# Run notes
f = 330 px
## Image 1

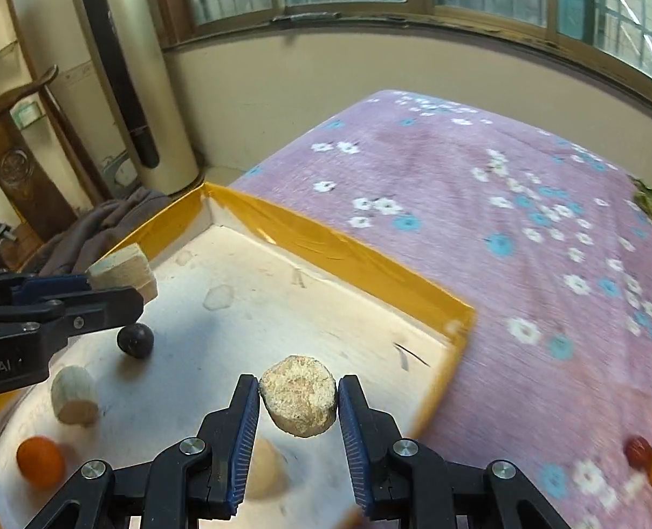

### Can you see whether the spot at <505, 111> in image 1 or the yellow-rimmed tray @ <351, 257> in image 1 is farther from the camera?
the spot at <505, 111> in image 1

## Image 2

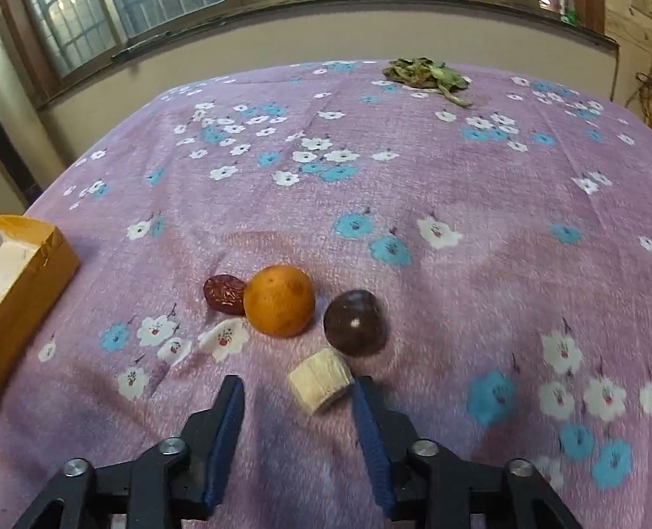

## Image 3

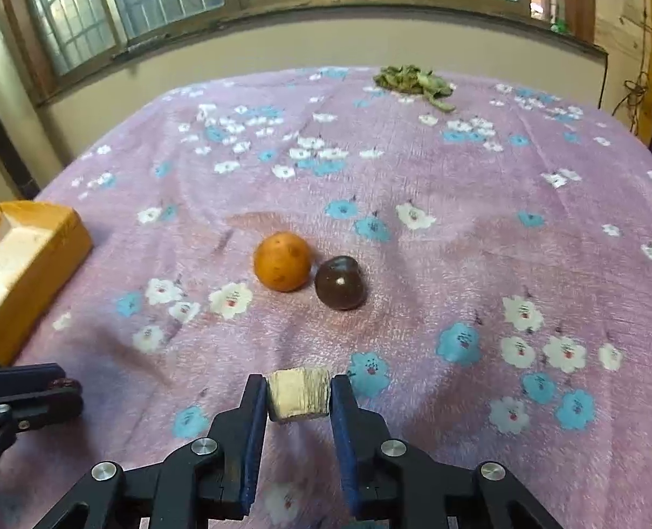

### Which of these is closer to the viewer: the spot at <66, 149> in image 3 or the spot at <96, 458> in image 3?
the spot at <96, 458> in image 3

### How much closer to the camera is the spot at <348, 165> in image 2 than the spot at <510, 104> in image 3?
13.0 cm

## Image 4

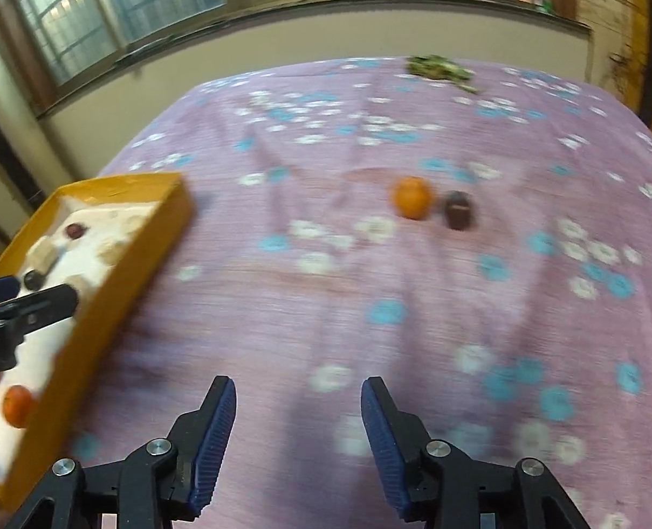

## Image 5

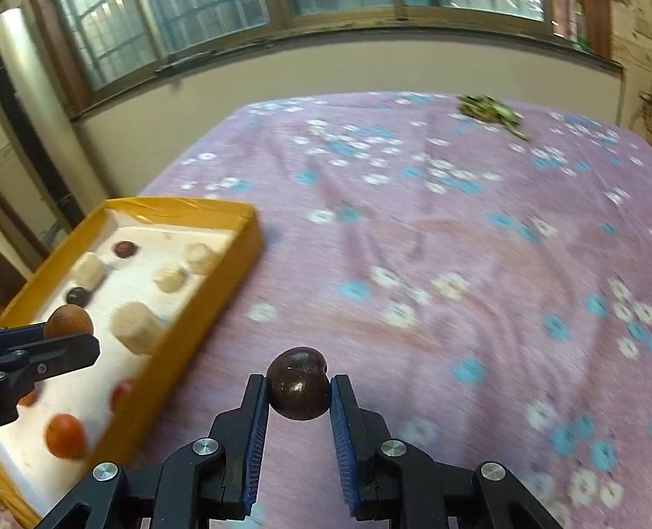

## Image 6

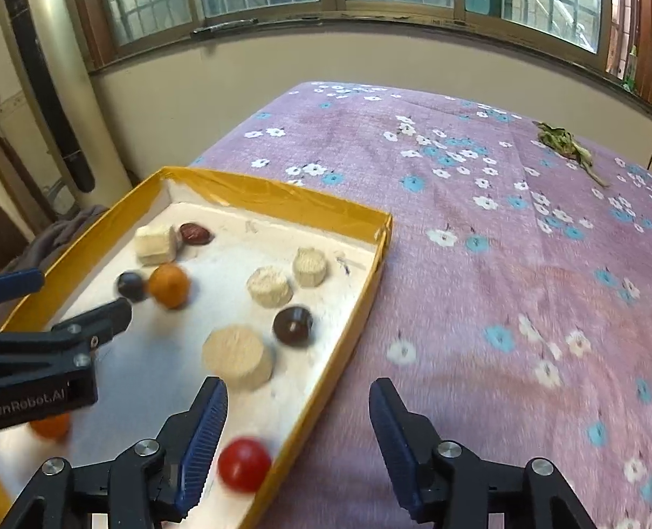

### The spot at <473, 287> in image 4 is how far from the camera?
19.0 cm

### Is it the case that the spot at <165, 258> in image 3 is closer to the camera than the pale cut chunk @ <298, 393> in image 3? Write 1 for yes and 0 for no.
0

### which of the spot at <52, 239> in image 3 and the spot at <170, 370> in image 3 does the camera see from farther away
the spot at <52, 239> in image 3

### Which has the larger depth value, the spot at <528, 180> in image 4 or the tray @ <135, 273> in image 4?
the spot at <528, 180> in image 4

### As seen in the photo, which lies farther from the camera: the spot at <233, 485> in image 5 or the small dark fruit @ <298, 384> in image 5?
the small dark fruit @ <298, 384> in image 5

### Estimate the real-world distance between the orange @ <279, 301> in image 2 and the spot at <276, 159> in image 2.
17.0 cm

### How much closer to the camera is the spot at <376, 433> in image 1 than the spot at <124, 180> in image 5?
163.1 cm

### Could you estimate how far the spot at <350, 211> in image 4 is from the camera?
25.0 cm

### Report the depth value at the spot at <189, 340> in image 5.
21.1 cm

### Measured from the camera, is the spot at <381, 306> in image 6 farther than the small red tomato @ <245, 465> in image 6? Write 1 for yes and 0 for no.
1

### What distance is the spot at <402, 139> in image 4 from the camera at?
31.7 cm

